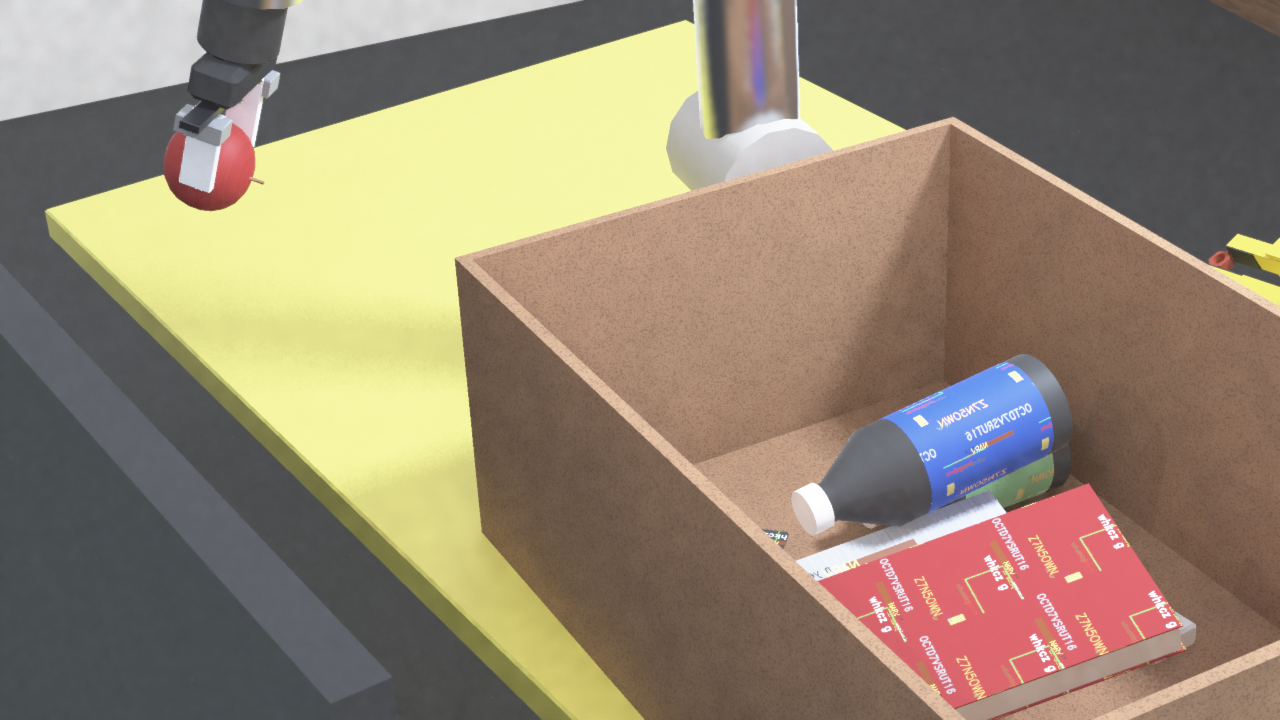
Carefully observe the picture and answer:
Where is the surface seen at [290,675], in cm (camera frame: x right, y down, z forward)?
(-10.3, 9.3, 65.3)

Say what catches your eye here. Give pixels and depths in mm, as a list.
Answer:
- nut [1222, 260]: 1644 mm

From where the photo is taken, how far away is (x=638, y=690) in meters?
1.383

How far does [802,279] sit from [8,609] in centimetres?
75.8

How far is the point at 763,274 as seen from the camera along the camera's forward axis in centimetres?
158.6

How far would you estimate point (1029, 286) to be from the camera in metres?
1.578

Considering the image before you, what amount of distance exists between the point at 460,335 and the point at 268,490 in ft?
4.858

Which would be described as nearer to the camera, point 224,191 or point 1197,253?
point 224,191

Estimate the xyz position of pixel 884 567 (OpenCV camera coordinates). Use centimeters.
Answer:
(14.6, 12.4, 132.8)

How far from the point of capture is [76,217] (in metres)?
2.047

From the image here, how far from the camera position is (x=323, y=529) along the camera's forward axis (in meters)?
3.140

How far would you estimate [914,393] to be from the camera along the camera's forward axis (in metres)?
1.705

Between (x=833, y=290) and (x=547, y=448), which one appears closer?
(x=547, y=448)

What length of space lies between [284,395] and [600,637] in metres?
0.446

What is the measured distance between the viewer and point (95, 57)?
4.472 m

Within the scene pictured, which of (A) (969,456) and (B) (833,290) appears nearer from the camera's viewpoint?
(A) (969,456)

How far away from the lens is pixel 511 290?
1.487m

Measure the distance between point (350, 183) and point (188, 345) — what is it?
1.028ft
